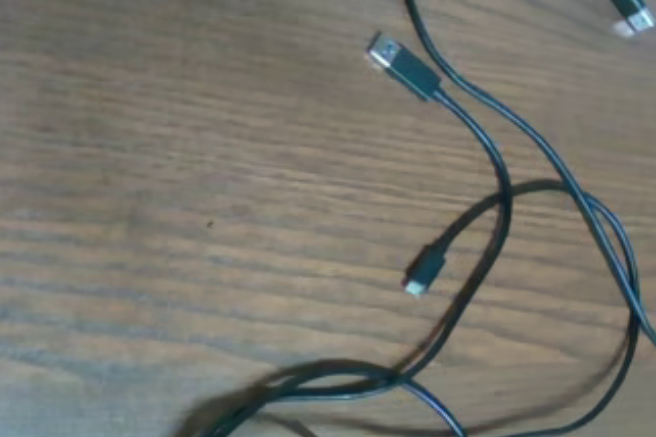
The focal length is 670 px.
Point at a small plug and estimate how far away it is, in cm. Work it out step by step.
Pixel: (426, 268)
Edge pixels: (409, 293), (439, 245)
Size in the image = √((439 − 409)² + (293 − 245)²) = 57 px
True size ≈ 3.2 cm
Distance = focal length × true size / size in the image = 670 × 3.2 / 57 = 37.6 cm
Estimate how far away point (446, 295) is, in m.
0.362
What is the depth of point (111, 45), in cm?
29.4
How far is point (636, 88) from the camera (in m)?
0.417
